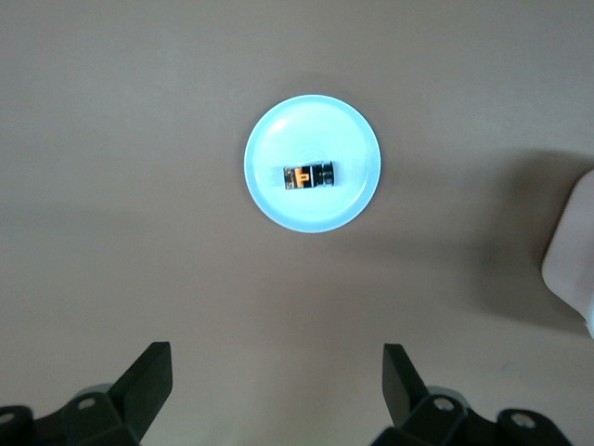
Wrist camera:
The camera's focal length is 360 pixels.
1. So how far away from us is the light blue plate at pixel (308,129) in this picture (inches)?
19.4 inches
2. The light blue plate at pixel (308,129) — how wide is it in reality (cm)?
18.7 centimetres
